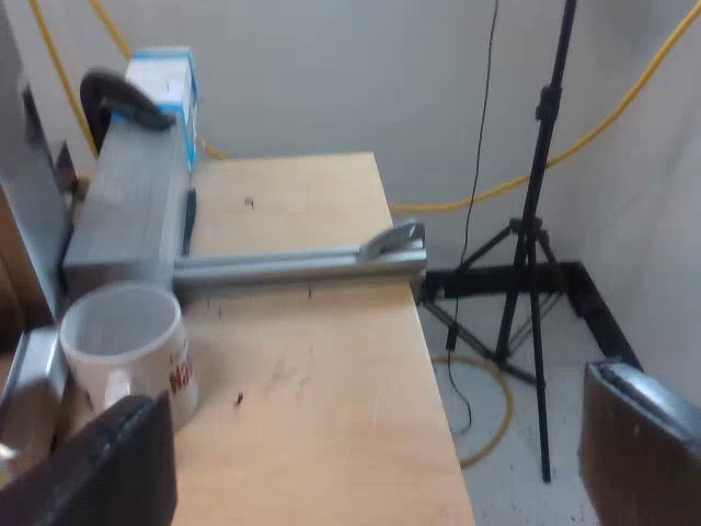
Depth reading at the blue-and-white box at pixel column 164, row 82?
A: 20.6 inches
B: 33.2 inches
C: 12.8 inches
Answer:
B
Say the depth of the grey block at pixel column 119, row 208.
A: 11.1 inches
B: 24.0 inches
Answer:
B
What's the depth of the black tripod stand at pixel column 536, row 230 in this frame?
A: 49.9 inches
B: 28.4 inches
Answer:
A
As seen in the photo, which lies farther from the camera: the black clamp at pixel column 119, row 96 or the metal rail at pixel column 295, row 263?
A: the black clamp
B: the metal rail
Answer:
A
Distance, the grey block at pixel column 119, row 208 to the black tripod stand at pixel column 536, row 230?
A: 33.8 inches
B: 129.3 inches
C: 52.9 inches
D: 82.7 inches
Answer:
A
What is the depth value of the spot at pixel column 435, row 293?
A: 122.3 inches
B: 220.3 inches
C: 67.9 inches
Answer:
C
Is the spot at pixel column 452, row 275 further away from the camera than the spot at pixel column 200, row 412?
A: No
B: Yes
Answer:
B
